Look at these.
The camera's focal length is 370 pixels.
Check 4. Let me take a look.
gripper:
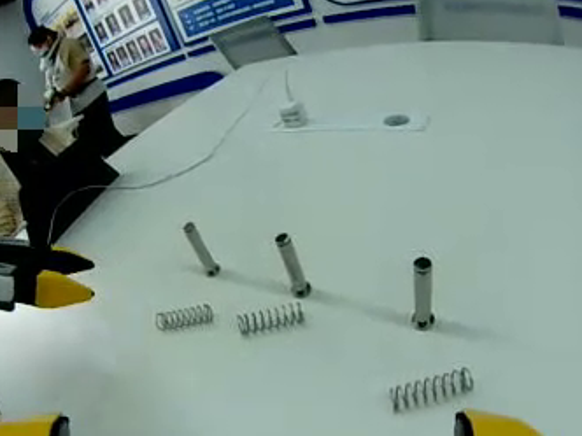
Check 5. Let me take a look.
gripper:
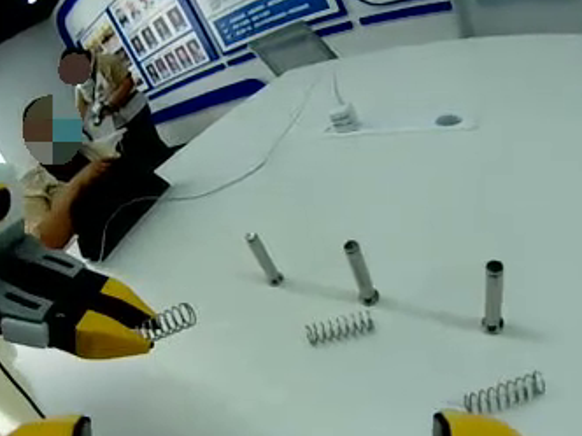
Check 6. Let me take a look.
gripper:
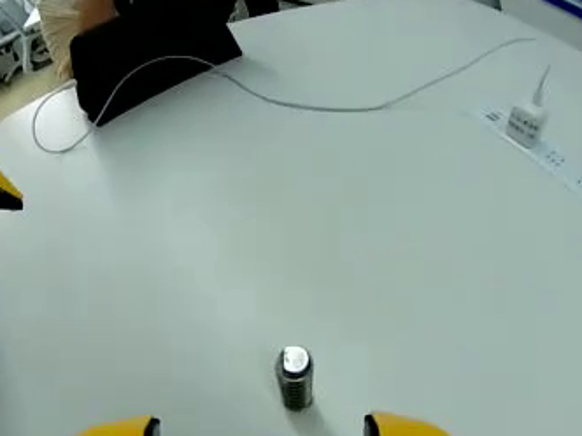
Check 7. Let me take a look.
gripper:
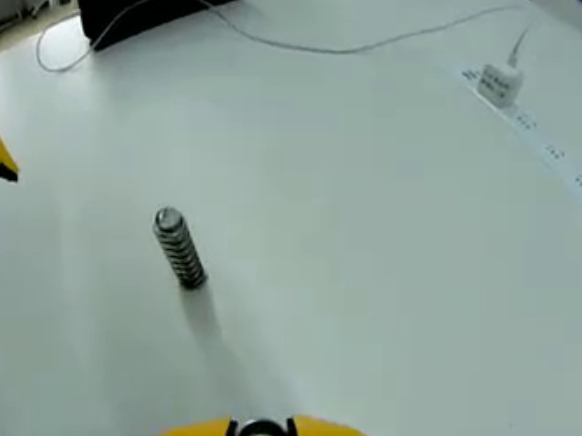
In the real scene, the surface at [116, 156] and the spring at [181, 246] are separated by 5.8 inches, point to point.
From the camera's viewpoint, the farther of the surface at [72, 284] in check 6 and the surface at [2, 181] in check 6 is the surface at [72, 284] in check 6.
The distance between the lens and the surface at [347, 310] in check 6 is 8.3 inches.
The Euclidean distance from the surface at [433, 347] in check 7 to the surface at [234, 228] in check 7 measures 5.4 inches.
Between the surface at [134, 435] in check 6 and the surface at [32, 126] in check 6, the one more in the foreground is the surface at [134, 435] in check 6.
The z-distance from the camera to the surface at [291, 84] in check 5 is 41.7 inches.
